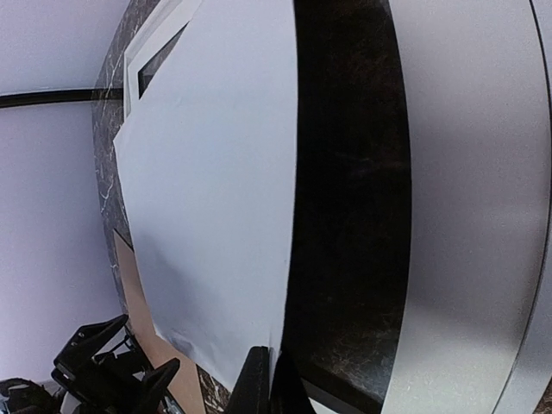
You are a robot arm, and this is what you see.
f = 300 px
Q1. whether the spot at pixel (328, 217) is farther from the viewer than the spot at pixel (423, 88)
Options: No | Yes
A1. Yes

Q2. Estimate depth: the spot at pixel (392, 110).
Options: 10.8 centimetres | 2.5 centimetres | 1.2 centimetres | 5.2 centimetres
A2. 10.8 centimetres

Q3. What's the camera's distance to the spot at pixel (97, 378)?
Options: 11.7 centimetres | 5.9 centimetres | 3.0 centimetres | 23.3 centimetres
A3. 23.3 centimetres

